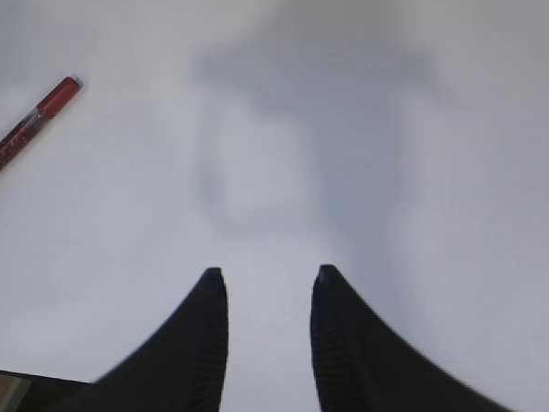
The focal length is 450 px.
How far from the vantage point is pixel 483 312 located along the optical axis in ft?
1.124

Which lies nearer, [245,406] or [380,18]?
[380,18]

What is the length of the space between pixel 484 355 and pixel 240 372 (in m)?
0.183

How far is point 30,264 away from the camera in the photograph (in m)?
0.360

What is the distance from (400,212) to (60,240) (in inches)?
10.36

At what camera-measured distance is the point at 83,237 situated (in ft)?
1.166

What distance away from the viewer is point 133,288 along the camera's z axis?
35.7cm

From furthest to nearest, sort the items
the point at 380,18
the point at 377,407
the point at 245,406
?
the point at 245,406
the point at 380,18
the point at 377,407

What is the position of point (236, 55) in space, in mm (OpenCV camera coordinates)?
(-29, -113, 335)

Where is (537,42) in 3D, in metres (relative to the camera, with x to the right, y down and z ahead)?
(0.188, -0.117, 0.322)

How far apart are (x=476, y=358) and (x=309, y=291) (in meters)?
0.132

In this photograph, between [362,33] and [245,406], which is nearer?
[362,33]

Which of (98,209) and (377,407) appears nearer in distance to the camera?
(377,407)

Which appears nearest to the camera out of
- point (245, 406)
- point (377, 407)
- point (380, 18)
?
point (377, 407)

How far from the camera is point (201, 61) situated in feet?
1.106

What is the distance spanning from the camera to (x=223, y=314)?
0.108 m

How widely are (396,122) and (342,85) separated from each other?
4.9cm

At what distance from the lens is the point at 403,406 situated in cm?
6.3

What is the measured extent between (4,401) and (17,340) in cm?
5.6

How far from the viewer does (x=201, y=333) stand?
0.280ft

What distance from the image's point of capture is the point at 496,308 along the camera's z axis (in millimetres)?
342

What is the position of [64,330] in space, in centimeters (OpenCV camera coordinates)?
(-16.7, 9.8, 36.4)

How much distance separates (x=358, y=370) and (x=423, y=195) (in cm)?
28.3
